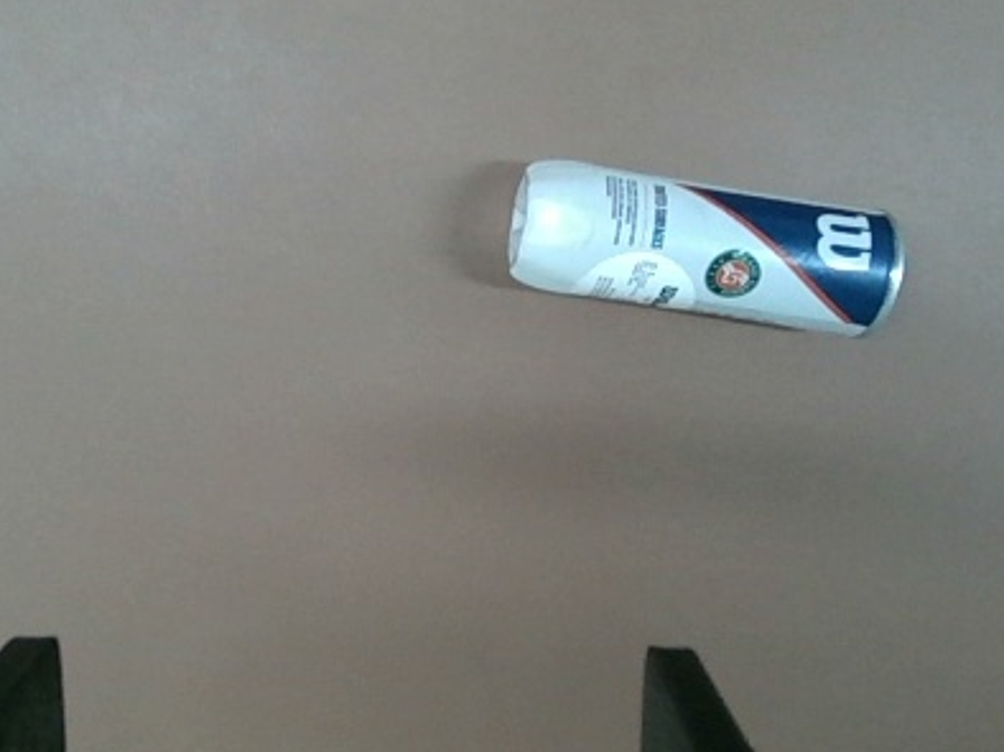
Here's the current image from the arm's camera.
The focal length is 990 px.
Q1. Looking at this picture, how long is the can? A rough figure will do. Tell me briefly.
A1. Approximately 22 cm.

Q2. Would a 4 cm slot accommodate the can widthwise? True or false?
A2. false

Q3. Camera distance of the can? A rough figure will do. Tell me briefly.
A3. Estimated at 54 cm.

